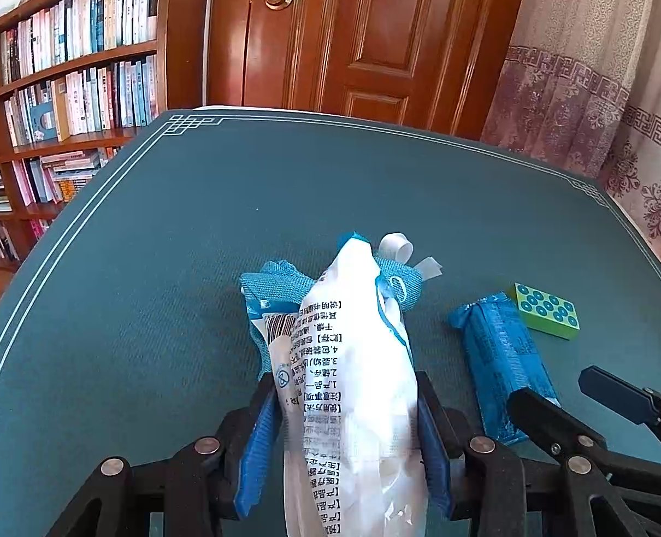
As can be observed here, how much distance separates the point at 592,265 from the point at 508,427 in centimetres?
26.2

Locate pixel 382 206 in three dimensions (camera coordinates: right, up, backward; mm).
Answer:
(47, 57, -301)

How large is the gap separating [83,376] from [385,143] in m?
0.400

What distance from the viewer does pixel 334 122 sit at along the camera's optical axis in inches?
17.40

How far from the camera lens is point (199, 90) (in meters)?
0.856

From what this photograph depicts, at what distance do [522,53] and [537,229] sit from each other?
0.572 metres

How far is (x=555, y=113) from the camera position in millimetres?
483

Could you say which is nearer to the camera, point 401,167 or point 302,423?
point 302,423

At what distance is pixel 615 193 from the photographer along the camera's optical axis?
1.554ft

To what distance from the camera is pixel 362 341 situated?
9.3cm

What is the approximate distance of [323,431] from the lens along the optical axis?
84mm

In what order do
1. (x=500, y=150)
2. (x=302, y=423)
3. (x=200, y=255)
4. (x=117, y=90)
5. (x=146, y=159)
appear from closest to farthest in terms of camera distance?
(x=302, y=423) → (x=200, y=255) → (x=146, y=159) → (x=500, y=150) → (x=117, y=90)

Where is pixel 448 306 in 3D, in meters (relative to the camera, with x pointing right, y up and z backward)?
(0.082, -0.026, -0.224)

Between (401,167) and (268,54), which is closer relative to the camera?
(401,167)

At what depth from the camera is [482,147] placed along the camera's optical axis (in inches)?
18.28

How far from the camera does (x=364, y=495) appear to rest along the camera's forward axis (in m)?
0.069

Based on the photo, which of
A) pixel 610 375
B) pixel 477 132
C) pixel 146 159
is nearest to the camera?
pixel 610 375

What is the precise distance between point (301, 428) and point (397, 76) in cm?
97.7

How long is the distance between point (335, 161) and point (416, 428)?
1.029 feet

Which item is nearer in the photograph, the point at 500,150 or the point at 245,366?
the point at 245,366

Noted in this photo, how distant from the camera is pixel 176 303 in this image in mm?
199

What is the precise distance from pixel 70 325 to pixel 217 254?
0.395 feet

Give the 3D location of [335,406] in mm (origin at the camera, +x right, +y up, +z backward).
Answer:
(1, -37, -86)
